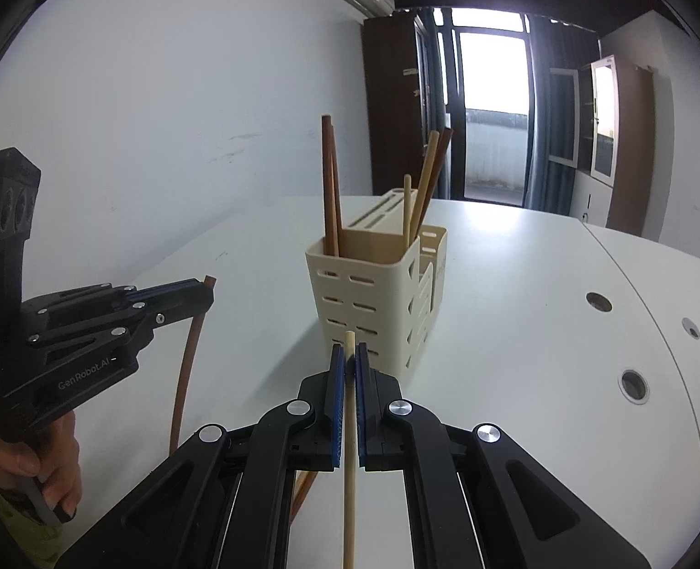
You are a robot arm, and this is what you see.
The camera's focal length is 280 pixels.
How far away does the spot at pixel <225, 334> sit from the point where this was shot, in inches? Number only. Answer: 15.3
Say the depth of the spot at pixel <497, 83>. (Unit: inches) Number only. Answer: 84.8
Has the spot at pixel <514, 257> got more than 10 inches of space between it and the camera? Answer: yes
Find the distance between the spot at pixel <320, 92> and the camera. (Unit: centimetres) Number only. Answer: 134.8
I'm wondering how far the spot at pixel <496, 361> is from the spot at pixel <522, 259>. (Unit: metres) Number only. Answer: 0.295
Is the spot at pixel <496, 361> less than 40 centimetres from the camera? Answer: yes
